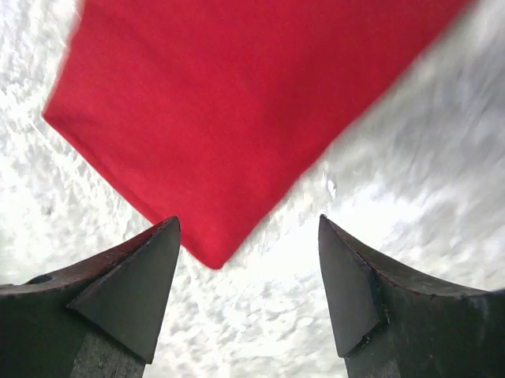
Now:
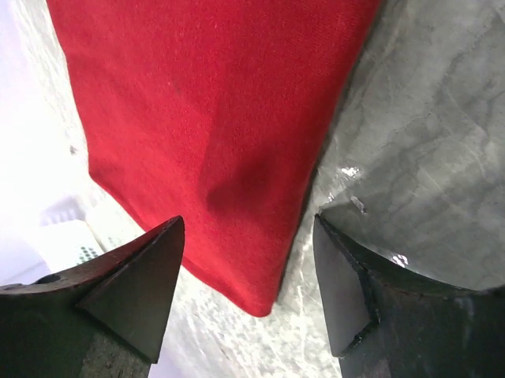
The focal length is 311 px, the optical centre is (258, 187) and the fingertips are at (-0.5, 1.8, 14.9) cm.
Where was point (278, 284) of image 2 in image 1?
[240, 242]
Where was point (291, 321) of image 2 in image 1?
[235, 275]
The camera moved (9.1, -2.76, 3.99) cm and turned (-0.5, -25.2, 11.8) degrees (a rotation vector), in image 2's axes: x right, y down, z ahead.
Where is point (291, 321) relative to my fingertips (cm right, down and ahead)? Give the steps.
In image 1: (235, 275)
Lens distortion: small
With the camera's turn undone = (235, 275) rotated by (0.5, 25.2, -11.8) degrees = (397, 267)
Disparity in x = 397 - 291 = 106 px
Pixels from centre = 397 - 258 = 139 px
Depth = (focal length * move right - pixels from centre * move ahead) / disparity = (311 * 9.1 - 139 * 3.99) / 106 = (2830.1 - 554.61) / 106 = 2275.49 / 106 = 21.5 cm
Right of the camera = (x - centre x) * depth / focal length = (291 - 258) * 21.5 / 311 = 2.3 cm
Down from the camera = (y - centre y) * depth / focal length = (321 - 187) * 21.5 / 311 = 9.3 cm
Offset = (right, down, depth) - fingertips = (2.3, 9.3, 21.5) - (-0.5, 1.8, 14.9) = (2.8, 7.5, 6.6) cm
Would the fingertips close on that exact spot? no
